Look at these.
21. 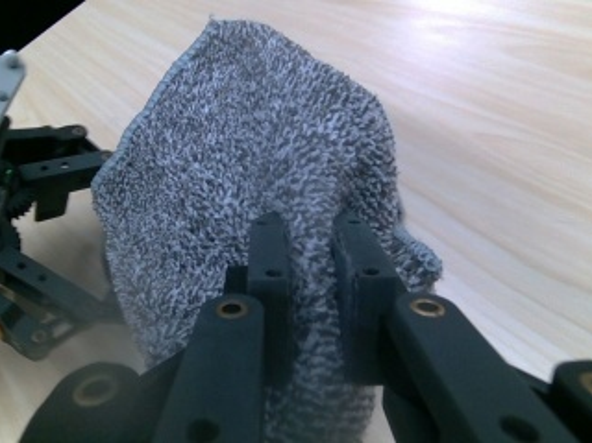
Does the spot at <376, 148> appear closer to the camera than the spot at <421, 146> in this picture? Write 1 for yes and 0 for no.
1
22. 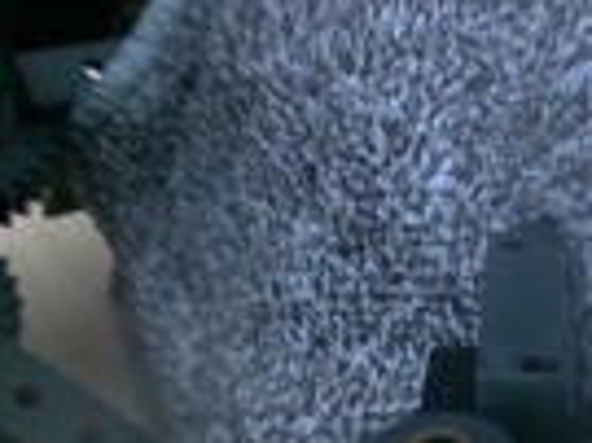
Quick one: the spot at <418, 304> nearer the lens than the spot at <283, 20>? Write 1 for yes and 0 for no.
1
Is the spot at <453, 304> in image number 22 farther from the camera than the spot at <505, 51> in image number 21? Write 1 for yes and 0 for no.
0
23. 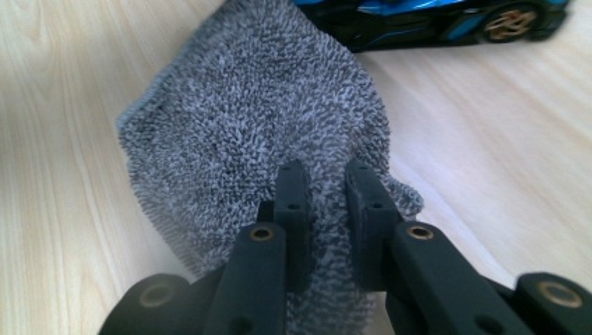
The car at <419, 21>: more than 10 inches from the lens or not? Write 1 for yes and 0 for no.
0
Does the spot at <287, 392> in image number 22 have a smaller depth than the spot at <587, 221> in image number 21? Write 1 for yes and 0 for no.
1
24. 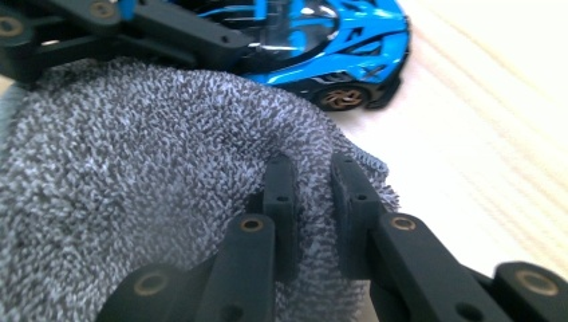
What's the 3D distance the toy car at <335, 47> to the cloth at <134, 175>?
approximately 3.5 inches
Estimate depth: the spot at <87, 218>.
approximately 2.9 inches
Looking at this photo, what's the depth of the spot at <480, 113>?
approximately 4.8 inches
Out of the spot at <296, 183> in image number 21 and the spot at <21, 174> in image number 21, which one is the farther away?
the spot at <21, 174> in image number 21
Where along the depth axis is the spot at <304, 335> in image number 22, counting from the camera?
approximately 4.1 inches
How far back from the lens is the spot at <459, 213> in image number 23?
approximately 4.8 inches
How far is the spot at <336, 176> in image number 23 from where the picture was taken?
approximately 3.6 inches
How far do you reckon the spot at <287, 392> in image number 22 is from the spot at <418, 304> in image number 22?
approximately 0.7 inches
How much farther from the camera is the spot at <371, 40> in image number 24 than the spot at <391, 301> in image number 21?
1.7 inches
